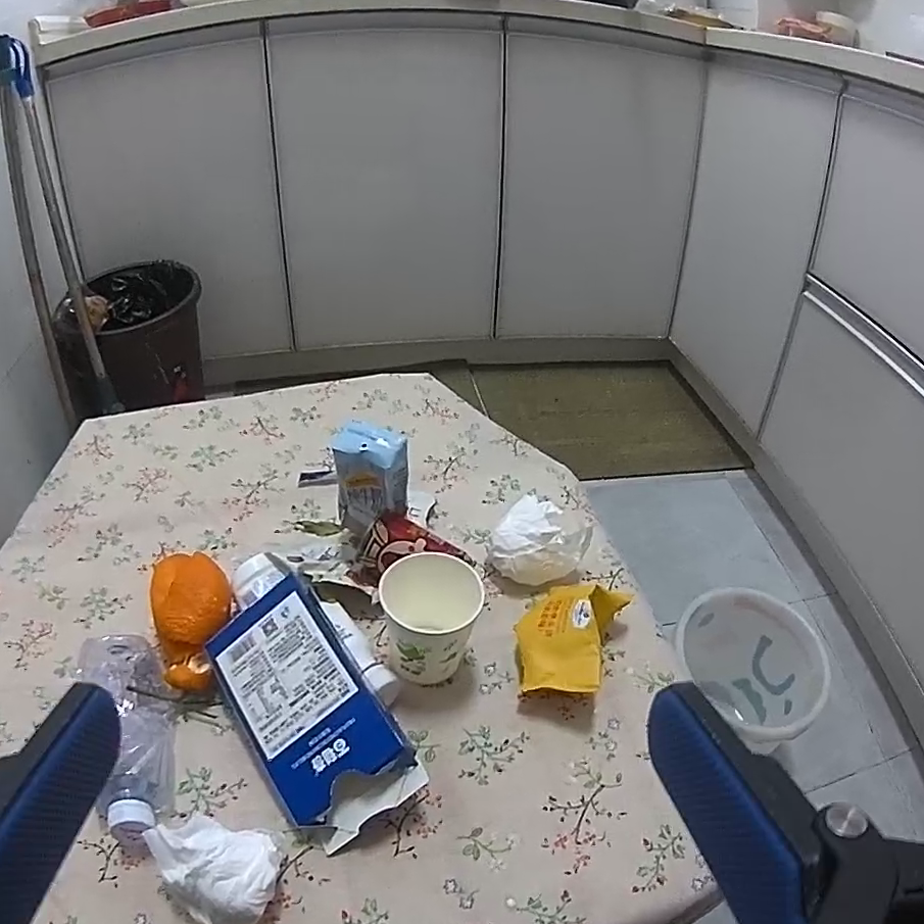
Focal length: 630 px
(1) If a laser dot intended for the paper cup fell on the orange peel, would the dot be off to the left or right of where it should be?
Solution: left
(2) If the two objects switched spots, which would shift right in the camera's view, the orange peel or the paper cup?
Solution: the orange peel
